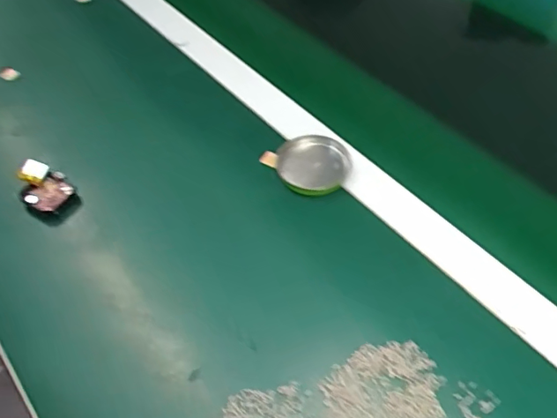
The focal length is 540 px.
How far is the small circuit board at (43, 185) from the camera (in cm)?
47.9
